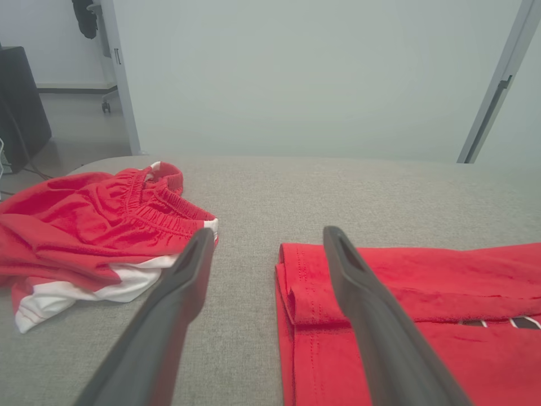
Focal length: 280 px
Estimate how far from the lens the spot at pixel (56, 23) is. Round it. Approximately 205cm.
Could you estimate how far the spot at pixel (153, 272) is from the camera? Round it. Its depth is about 24cm.
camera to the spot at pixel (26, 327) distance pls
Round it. Close to 20cm.
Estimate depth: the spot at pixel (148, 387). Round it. The spot at pixel (148, 387) sits about 6cm away.
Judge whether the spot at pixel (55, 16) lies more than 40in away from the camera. yep
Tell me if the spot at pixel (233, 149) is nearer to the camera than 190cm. yep
